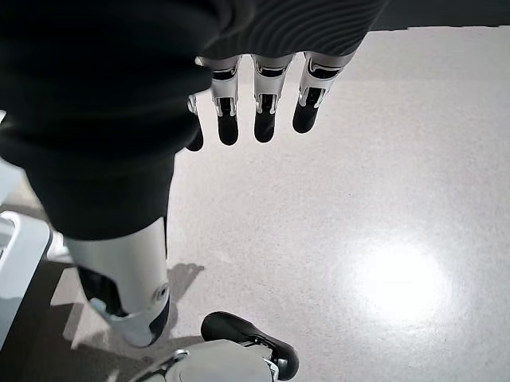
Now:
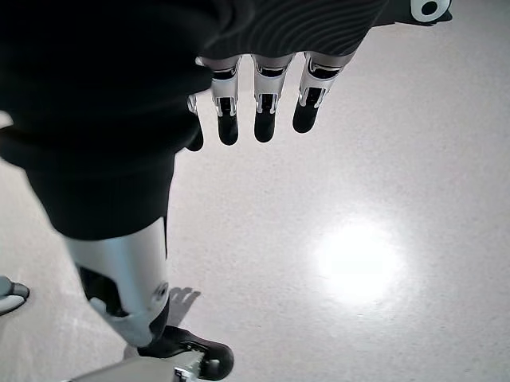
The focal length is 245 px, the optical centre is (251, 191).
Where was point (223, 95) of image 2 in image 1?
on the gripper
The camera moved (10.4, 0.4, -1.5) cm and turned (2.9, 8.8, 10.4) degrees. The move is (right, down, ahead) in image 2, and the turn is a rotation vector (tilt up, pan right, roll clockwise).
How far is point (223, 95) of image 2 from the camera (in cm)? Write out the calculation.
Same point in image 1: it moves with the camera, so can't triangulate
Estimated depth ≈ 12.2 cm
